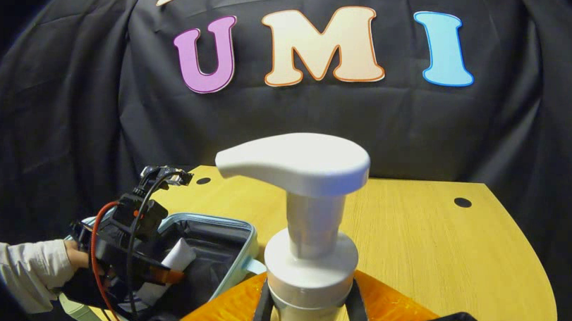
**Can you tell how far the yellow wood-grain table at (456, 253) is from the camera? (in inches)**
13.8 inches

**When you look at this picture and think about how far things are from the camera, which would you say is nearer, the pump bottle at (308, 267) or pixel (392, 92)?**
The pump bottle at (308, 267)

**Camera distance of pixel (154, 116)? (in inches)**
35.6 inches

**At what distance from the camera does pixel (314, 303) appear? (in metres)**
0.088 metres

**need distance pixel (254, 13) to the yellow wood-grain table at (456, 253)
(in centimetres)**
102.3 centimetres

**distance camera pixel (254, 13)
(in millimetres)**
650 millimetres

